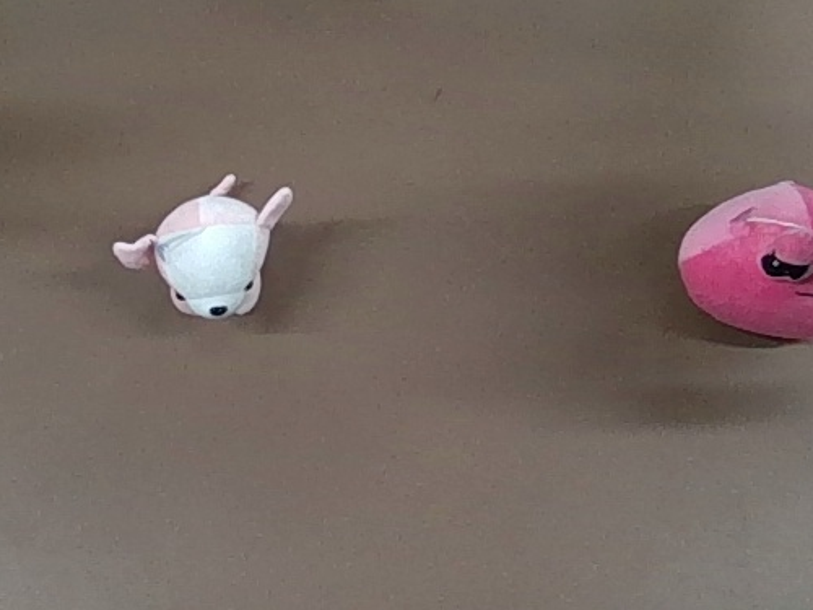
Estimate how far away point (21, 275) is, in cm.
113.6
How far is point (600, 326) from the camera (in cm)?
110.1
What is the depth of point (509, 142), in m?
1.174
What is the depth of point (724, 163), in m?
1.157
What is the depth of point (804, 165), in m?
1.158
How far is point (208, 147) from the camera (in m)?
1.180
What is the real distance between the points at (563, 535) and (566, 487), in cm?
4.6
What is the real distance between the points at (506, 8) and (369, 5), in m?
0.158
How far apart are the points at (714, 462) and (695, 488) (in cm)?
3.3
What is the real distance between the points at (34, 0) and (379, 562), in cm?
73.5
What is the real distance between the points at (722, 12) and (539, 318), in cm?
43.2
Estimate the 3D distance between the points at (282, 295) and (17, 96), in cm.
38.3
